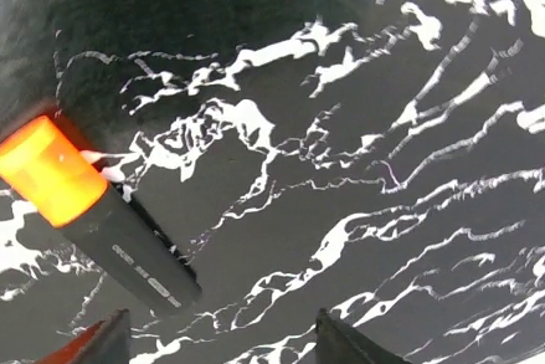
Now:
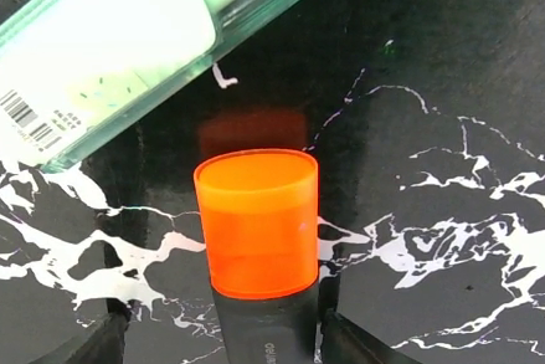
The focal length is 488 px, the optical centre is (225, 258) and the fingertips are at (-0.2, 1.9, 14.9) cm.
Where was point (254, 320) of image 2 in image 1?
[87, 232]
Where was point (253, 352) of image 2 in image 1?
[110, 257]
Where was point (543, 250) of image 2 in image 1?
[254, 113]
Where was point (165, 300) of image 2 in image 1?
[42, 254]
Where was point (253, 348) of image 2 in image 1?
[108, 254]
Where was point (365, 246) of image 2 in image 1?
[140, 160]
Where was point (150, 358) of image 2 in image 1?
[62, 306]
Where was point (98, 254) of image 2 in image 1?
out of view
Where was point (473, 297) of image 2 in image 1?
[239, 165]
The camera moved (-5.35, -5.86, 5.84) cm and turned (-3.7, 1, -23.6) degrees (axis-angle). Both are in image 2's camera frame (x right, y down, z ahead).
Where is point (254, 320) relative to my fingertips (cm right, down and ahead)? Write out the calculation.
Match in image 1: (87, 232)
Lens distortion: small
Corrected for the turn = (87, 232) rotated by (3.7, -1, 23.6) degrees = (105, 145)
Shift in y = 145 - 320 = -175 px
Pixels from centre = 145 - 258 = -113 px
Depth = (focal length × move down - pixels from centre × move ahead) / shift = (488 × (-5.86) - (-113) × 5.84) / (-175) = (-2859.68 - (-659.92)) / (-175) = -2199.76 / (-175) = 12.6 cm
Right of the camera = (x - centre x) × depth / focal length = (254 - 225) × 12.6 / 488 = 0.7 cm
Down from the camera = (y - centre y) × depth / focal length = (320 - 258) × 12.6 / 488 = 1.6 cm
From the fingertips = (right, down, depth) - fingertips = (0.7, 1.6, 12.6) - (-0.2, 1.9, 14.9) = (0.9, -0.3, -2.3) cm
Between the fingers? no
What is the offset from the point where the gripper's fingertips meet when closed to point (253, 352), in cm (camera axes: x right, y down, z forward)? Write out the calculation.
Match in image 1: (110, 257)
Lens distortion: small
Corrected for the turn = (110, 257) rotated by (3.7, -1, 23.6) degrees = (117, 178)
Shift in y = 178 - 352 = -174 px
Pixels from centre = 178 - 258 = -80 px
Depth = (focal length × move down - pixels from centre × move ahead) / shift = (488 × (-5.86) - (-80) × 5.84) / (-174) = (-2859.68 - (-467.2)) / (-174) = -2392.48 / (-174) = 13.7 cm
Right of the camera = (x - centre x) × depth / focal length = (253 - 225) × 13.7 / 488 = 0.8 cm
Down from the camera = (y - centre y) × depth / focal length = (352 - 258) × 13.7 / 488 = 2.6 cm
From the fingertips = (right, down, depth) - fingertips = (0.8, 2.6, 13.7) - (-0.2, 1.9, 14.9) = (1.0, 0.7, -1.2) cm
Between the fingers? yes
